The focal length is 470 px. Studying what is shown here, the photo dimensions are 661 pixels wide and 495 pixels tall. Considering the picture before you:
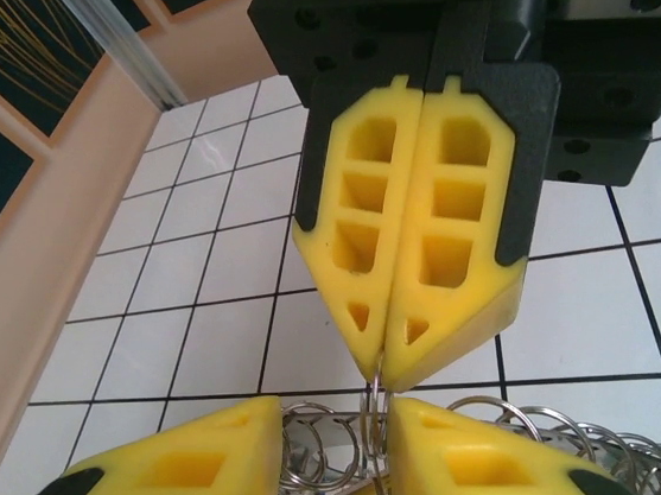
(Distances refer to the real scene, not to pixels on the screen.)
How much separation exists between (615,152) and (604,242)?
10.37 inches

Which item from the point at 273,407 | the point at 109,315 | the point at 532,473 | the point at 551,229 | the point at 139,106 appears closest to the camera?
the point at 532,473

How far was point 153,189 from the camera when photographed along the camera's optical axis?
0.662 m

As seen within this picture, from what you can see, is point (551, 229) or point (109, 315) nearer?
point (551, 229)

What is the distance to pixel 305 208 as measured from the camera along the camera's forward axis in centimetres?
10.8

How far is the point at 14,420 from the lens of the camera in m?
0.509

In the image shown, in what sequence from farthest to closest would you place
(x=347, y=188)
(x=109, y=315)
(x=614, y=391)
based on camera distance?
(x=109, y=315)
(x=614, y=391)
(x=347, y=188)

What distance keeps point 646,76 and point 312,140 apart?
0.260ft

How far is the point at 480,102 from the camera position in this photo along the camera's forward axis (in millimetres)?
96

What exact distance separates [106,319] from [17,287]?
0.420ft

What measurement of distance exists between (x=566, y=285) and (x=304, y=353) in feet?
0.710

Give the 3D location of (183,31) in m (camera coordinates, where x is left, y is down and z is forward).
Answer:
(0.239, -0.351, 0.757)

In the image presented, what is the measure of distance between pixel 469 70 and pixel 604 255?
0.311m

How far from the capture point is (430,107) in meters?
0.099

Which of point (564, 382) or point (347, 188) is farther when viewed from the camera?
point (564, 382)

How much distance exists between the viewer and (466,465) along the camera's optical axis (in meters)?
0.073

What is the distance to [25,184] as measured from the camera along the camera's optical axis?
1.952ft

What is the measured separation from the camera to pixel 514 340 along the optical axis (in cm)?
34.1

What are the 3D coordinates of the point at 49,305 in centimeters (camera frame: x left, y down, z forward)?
(35.7, 7.4, 58.9)

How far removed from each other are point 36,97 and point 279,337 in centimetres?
49.7

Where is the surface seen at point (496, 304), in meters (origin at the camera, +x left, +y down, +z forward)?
(-0.034, 0.011, 0.095)

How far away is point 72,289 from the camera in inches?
23.81

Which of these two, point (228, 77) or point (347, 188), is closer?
point (347, 188)
